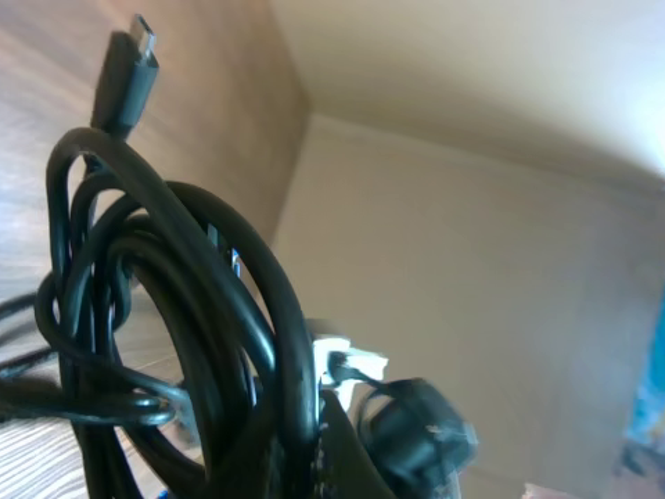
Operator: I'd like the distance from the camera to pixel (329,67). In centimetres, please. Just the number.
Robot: 76.6
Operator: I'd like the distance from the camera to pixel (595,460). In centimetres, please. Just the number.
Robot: 94.0
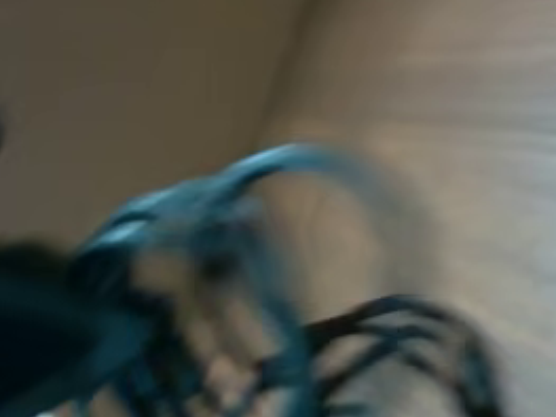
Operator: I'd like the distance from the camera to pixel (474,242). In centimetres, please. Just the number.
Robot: 48.9
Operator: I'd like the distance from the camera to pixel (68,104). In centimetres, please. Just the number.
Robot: 89.5
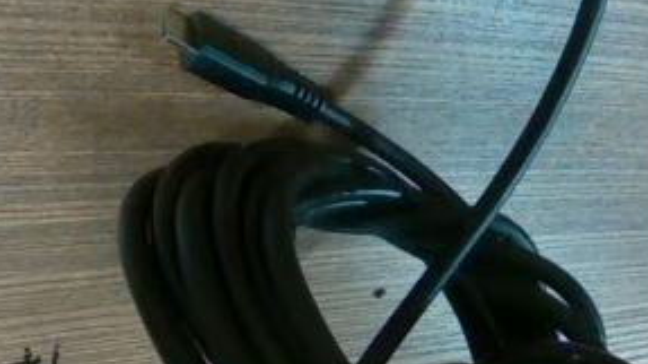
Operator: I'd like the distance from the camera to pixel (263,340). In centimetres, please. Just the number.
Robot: 12.8
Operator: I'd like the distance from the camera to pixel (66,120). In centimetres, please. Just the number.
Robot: 16.6
